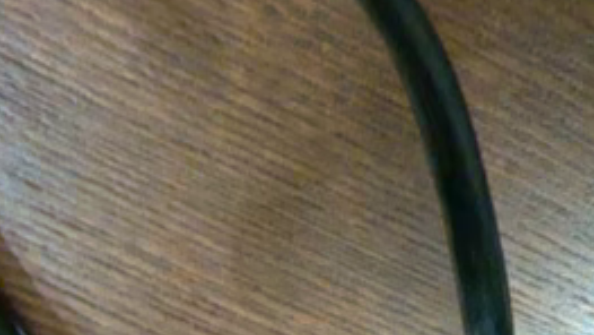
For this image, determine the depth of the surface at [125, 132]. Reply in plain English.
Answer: Relative to the camera, the surface at [125, 132] sits at a depth of 11.1 cm.
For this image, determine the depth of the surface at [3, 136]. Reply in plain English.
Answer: Relative to the camera, the surface at [3, 136] sits at a depth of 11.6 cm.
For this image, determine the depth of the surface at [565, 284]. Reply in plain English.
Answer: Relative to the camera, the surface at [565, 284] sits at a depth of 10.6 cm.
